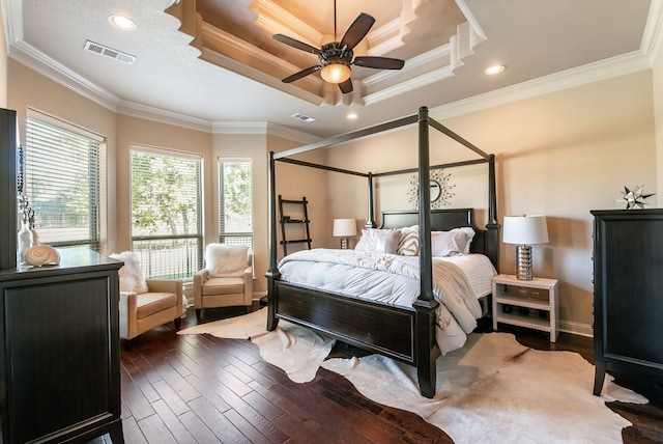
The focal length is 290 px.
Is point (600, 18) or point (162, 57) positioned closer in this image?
point (600, 18)

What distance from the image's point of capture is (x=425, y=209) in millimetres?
2152

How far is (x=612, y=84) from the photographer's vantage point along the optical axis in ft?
10.0

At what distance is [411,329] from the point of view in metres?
2.23

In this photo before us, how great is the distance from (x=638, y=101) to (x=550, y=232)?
1527mm

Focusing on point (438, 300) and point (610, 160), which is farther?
point (610, 160)

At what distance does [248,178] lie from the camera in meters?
4.95

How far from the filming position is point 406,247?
3.77 metres

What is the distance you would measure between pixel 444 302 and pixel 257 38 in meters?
3.27

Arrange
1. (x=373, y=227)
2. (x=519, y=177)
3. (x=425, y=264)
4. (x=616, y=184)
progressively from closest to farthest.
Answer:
(x=425, y=264)
(x=616, y=184)
(x=519, y=177)
(x=373, y=227)

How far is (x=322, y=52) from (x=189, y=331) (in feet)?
11.1

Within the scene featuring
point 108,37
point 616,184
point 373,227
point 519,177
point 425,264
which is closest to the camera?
point 425,264

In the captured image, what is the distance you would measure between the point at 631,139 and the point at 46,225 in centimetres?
613

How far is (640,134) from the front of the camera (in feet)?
9.57

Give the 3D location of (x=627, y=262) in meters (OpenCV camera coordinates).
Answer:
(1.99, 0.28, 1.95)

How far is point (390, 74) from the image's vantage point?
3715 millimetres

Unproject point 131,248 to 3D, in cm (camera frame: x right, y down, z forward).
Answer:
(-281, 37, 406)

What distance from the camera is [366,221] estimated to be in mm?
5246

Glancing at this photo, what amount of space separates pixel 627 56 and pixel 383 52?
243cm

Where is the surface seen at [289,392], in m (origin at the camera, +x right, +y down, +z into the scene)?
(-0.32, 1.31, 2.22)

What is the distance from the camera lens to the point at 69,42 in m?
2.61

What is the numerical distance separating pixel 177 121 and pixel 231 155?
2.96 feet

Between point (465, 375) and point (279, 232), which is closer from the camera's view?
point (465, 375)
